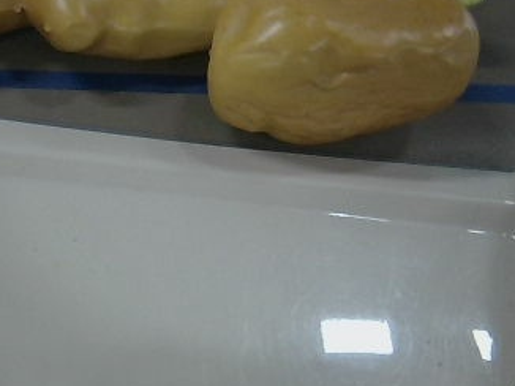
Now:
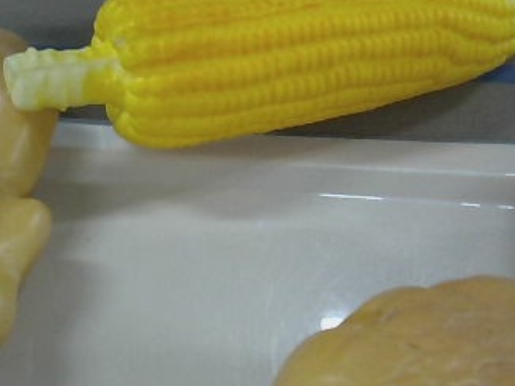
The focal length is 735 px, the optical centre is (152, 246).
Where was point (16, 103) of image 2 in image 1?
moved
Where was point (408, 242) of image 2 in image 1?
[391, 265]
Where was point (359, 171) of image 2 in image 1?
[344, 196]
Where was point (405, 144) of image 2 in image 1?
[389, 169]
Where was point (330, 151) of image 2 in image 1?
[317, 175]
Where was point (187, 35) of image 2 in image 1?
moved
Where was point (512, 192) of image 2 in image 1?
[492, 217]
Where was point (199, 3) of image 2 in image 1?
moved
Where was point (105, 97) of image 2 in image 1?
moved
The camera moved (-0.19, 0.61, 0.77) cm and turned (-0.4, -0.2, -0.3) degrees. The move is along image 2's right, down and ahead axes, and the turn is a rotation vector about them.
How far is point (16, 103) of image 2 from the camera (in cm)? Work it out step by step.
In image 1: it moved, so can't triangulate
Depth ≈ 21.2 cm
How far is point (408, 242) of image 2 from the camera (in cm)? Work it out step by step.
In image 1: (391, 265)
Lens distortion: small
Without the rotation = (391, 265) rotated by (0.4, 0.2, 0.3) degrees = (394, 261)
Shift in y = 261 − 242 = 19 px
Pixels from centre = 261 − 246 = 15 px
Depth = (focal length × move down − pixels from centre × move ahead) ÷ shift = (735 × 0.61 − 15 × 0.77) ÷ 19 = (448.35 − 11.55) ÷ 19 = 436.8 ÷ 19 = 23.0 cm
